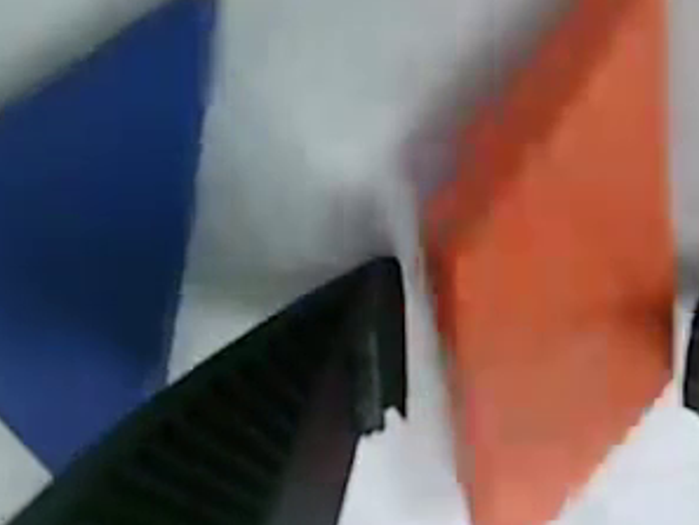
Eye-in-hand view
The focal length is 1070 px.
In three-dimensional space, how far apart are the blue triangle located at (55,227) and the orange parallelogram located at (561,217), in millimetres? Around 63 mm.
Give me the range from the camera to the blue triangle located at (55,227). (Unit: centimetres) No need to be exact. Around 14 cm.
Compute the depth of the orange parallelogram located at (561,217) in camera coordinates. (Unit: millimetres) Around 128 mm.
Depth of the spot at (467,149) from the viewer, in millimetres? Around 134 mm.
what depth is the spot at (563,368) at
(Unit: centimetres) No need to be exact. Around 14 cm.
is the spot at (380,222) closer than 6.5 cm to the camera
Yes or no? No.
